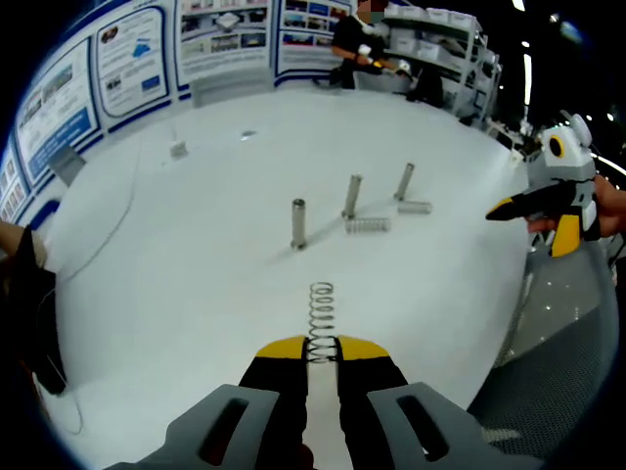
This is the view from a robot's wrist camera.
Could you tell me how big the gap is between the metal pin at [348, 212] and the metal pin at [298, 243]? 61 millimetres.
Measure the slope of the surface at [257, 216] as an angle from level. 0°.
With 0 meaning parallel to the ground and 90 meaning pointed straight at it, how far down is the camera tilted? 48°.
